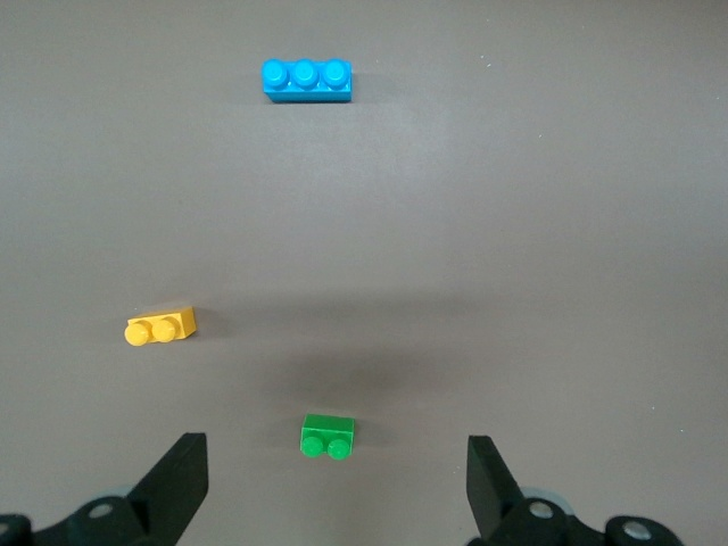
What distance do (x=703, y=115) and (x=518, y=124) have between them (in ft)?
0.729

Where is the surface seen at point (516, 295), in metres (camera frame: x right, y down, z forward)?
(0.187, 0.022, 0.550)

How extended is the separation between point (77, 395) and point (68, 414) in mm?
30

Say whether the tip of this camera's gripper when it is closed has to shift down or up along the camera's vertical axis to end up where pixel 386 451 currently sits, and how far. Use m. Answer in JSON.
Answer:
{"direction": "down", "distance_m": 0.166}

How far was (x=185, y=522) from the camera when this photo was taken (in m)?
0.142

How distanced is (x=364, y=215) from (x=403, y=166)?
0.074m

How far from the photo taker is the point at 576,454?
23.08 inches

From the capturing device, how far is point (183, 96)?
50.4 centimetres

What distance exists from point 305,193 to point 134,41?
10.01 inches

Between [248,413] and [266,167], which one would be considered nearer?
[266,167]

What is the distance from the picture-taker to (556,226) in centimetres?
53.8

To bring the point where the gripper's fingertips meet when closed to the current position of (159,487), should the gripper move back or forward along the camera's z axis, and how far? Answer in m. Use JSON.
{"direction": "back", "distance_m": 0.048}

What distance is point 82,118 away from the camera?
0.505m

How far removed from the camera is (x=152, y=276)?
0.537 metres

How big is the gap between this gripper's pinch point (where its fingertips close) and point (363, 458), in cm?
45.3

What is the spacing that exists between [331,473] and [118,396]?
29.3cm

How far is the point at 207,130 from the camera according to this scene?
0.511m

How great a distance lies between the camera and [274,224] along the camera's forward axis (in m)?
0.530

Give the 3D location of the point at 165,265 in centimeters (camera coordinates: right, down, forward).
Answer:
(-24.6, -1.5, 53.5)

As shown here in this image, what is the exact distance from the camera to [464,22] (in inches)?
19.61

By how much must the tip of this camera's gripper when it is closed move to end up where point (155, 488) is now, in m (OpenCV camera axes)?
(-0.045, -0.007, -0.050)

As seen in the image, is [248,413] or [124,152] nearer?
[124,152]

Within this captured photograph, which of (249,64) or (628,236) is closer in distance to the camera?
(249,64)

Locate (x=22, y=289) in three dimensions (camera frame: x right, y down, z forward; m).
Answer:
(-0.423, 0.014, 0.535)

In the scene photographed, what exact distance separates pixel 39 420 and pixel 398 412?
464 mm
